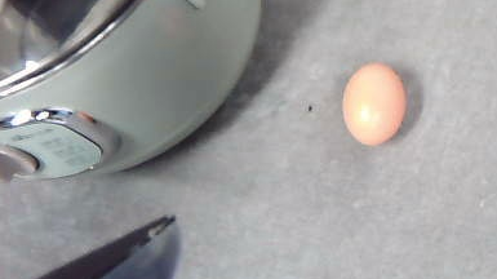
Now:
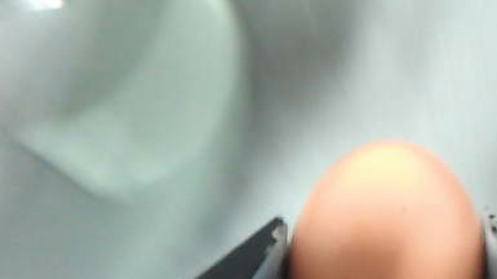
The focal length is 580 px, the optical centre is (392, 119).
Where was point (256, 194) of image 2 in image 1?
[270, 67]
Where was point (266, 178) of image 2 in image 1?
[275, 58]
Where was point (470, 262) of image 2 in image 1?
moved
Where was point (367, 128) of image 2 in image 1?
[331, 23]
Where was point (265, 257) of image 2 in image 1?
on the gripper
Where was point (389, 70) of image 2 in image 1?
out of view
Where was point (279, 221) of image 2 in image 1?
on the gripper
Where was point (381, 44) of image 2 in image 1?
out of view
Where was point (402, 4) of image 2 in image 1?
out of view
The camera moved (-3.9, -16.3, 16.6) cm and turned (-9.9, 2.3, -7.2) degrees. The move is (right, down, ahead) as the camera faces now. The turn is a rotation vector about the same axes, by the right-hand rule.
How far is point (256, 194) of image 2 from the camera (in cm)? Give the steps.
Same point in image 1: (270, 67)
Lens distortion: small
Corrected for the turn = (270, 67) rotated by (9.9, -2.3, 7.2) degrees = (255, -55)
Shift in y = -55 - 194 = -249 px
Pixels from centre = -55 - 119 = -174 px
Depth = (focal length * move down - pixels from centre * move ahead) / shift = (580 * (-16.3) - (-174) * 16.6) / (-249) = (-9454 - (-2888.4)) / (-249) = -6565.6 / (-249) = 26.4 cm
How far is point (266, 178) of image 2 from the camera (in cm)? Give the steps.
Same point in image 1: (275, 58)
Lens distortion: small
Corrected for the turn = (275, 58) rotated by (9.9, -2.3, 7.2) degrees = (261, -64)
Shift in y = -64 - 178 = -242 px
Pixels from centre = -64 - 119 = -183 px
Depth = (focal length * move down - pixels from centre * move ahead) / shift = (580 * (-16.3) - (-183) * 16.6) / (-242) = (-9454 - (-3037.8)) / (-242) = -6416.2 / (-242) = 26.5 cm
